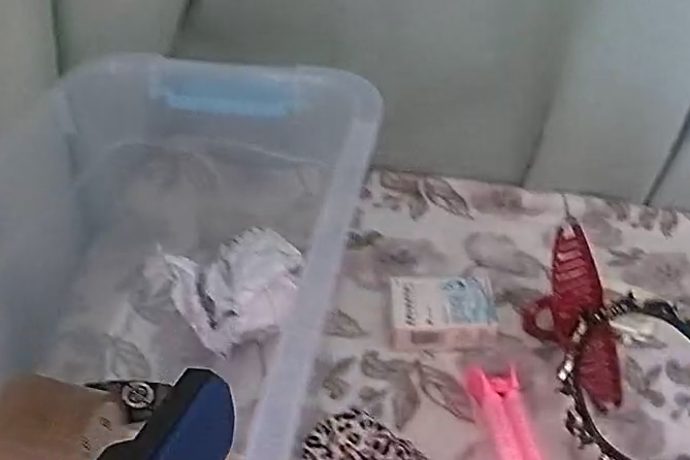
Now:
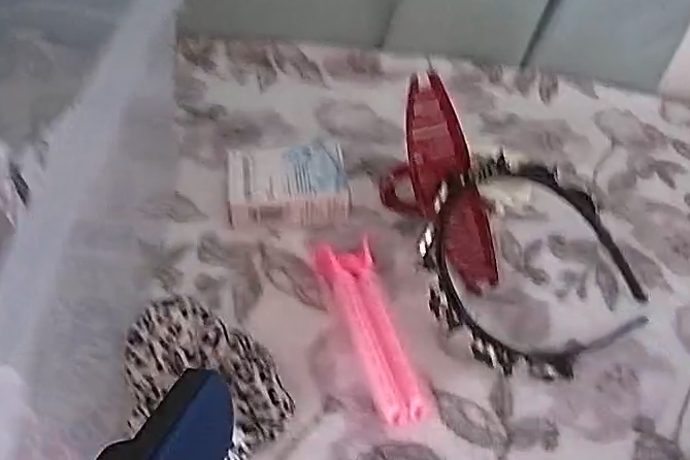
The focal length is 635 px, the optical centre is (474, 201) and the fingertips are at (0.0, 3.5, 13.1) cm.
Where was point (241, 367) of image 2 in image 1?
out of view
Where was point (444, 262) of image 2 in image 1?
[579, 386]
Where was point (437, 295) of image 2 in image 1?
[573, 415]
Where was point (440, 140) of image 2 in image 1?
[580, 282]
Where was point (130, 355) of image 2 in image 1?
[307, 455]
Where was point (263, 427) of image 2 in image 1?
out of view
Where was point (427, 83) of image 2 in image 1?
[571, 232]
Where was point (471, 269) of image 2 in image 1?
[600, 391]
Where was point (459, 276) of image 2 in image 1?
[590, 398]
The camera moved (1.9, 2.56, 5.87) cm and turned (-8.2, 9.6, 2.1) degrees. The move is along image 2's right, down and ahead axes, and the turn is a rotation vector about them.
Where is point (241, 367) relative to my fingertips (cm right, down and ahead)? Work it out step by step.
Match in image 1: out of view, so can't triangulate
Estimated depth ≈ 27.1 cm
Right of the camera ≈ -10.7 cm
Down from the camera ≈ 7.7 cm
From the fingertips = (right, down, depth) − fingertips = (-10.7, 7.7, 27.1) − (0.0, 3.5, 13.1) = (-10.7, 4.2, 14.0) cm
Between the fingers? no
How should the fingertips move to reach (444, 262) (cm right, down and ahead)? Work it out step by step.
Match in image 1: (579, 386)
Lens distortion: too large to triangulate
Estimated depth ≈ 32.4 cm
Right of the camera = (x − centre x) × depth ÷ focal length = (444 − 474) × 32.4 ÷ 635 = -1.5 cm
Down from the camera = (y − centre y) × depth ÷ focal length = (262 − 201) × 32.4 ÷ 635 = 3.1 cm
From the fingertips = (right, down, depth) − fingertips = (-1.5, 3.1, 32.4) − (0.0, 3.5, 13.1) = (-1.5, -0.4, 19.3) cm
Between the fingers? no
